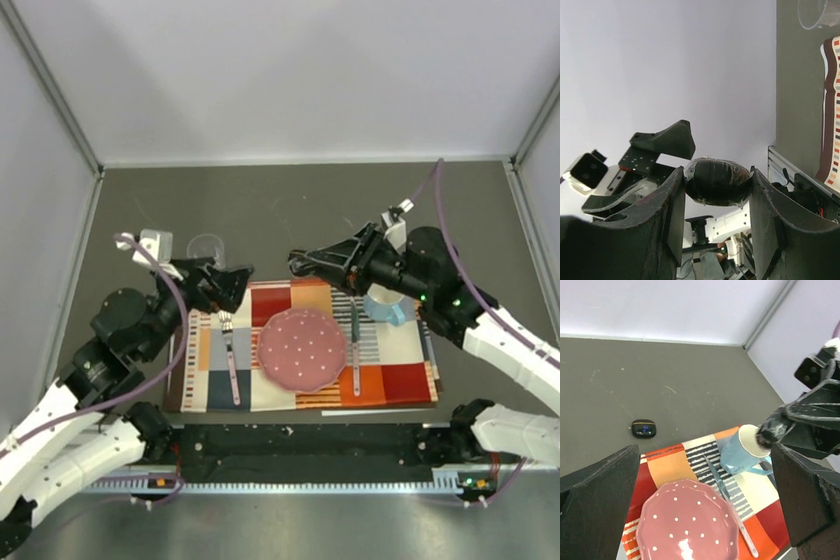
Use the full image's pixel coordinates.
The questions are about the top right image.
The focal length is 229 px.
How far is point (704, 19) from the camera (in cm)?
67.3
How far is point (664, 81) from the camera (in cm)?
69.7
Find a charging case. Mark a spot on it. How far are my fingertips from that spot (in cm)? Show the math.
Where the fingertips would meet: at (720, 173), depth ≈ 14.9 cm
Charging case: at (717, 182), depth ≈ 12.1 cm
Forward = object depth - fingertip depth = 12.1 - 14.9 = -2.8 cm
Right of the fingertips ≈ -0.1 cm
Down from the fingertips ≈ 0.1 cm
Distance = √(forward² + right² + down²) = √((-2.8)² + (-0.1)² + 0.1²) = 2.8 cm
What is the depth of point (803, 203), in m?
0.520
